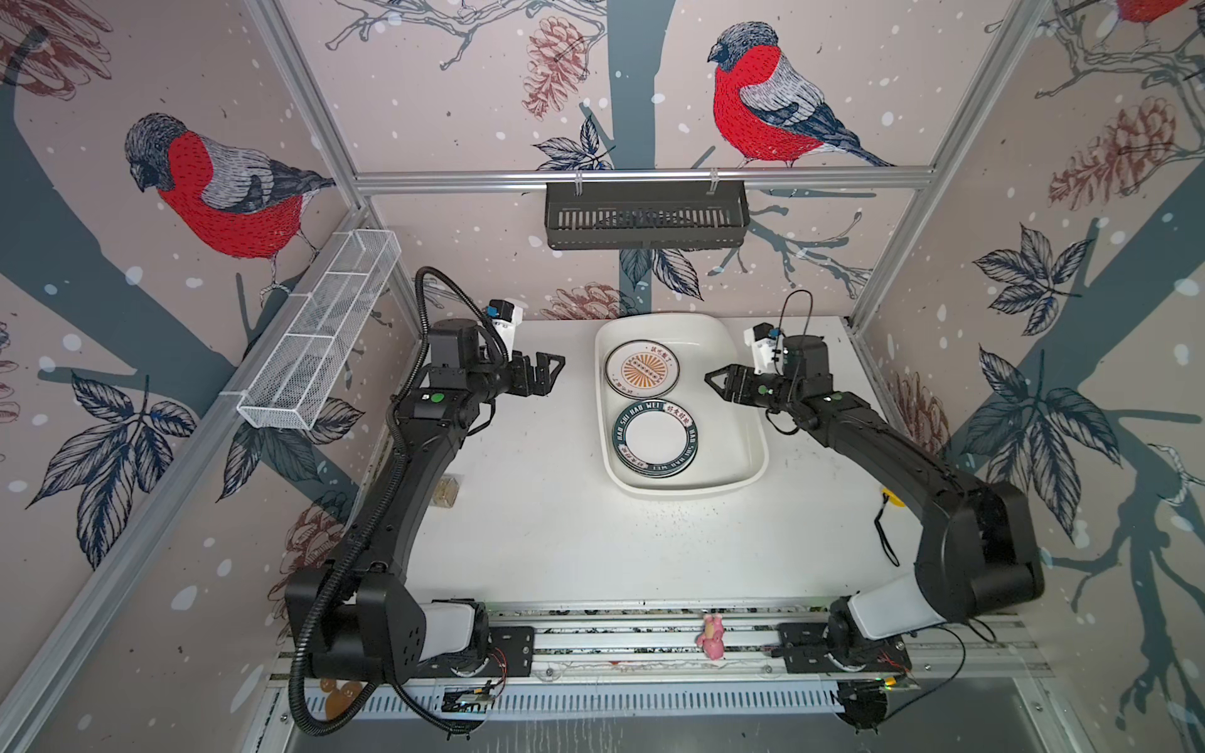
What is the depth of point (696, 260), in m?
1.14
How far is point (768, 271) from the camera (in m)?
1.16
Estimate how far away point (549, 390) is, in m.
0.73
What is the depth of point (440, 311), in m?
1.24
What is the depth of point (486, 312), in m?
0.68
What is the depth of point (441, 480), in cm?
89.5
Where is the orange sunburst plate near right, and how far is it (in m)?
(636, 368), 1.117 m
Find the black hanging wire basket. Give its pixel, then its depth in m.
(614, 223), 1.073 m
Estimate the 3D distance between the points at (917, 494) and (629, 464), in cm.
53.6
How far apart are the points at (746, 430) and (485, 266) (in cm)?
73.4
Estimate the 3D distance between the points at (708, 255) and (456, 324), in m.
0.71
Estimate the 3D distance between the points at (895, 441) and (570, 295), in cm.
85.1
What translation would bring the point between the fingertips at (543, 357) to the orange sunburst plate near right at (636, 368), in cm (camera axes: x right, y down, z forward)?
17.7, 2.3, 31.5
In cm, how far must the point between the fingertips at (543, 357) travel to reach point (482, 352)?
11.0
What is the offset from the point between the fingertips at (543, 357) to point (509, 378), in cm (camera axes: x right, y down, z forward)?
-3.4, 3.3, -10.4
